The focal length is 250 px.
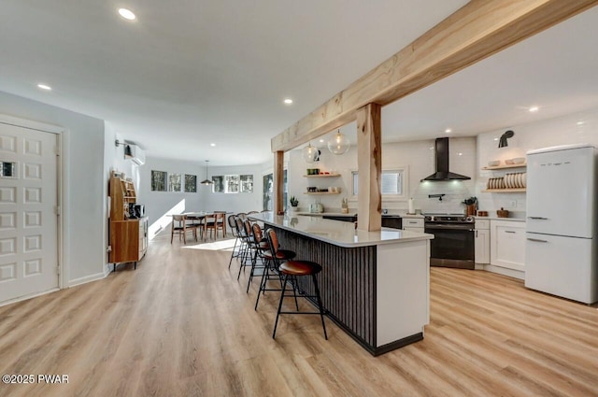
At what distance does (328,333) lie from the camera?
7.55ft

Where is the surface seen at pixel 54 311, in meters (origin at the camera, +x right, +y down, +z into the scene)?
(-2.67, 1.23, 2.73)

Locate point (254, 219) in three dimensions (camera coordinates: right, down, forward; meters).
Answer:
(-0.72, 0.33, 4.08)

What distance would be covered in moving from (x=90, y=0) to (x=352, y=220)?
14.9ft

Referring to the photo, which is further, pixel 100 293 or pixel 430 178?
pixel 430 178

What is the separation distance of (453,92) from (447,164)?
240 cm

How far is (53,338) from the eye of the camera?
2191 mm

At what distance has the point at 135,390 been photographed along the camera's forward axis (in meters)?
1.59

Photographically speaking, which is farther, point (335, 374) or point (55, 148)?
point (55, 148)

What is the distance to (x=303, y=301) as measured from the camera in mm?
3047

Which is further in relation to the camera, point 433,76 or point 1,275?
point 1,275

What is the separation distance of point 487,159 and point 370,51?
3864 millimetres

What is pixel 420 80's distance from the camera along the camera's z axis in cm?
203

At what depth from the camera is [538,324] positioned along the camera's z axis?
2.46 m

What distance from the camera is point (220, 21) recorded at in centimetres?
175

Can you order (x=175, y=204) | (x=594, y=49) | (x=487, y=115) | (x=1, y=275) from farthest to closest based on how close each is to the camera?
1. (x=175, y=204)
2. (x=487, y=115)
3. (x=1, y=275)
4. (x=594, y=49)

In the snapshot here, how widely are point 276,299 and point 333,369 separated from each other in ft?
4.60

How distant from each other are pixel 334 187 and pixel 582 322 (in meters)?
4.19

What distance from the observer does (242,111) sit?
3.58m

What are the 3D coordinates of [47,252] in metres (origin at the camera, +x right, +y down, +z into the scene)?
(-3.34, 0.72, 3.32)

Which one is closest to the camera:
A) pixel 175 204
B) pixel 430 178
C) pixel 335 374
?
pixel 335 374

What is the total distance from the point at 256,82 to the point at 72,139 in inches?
116

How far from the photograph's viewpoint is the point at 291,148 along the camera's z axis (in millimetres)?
4840
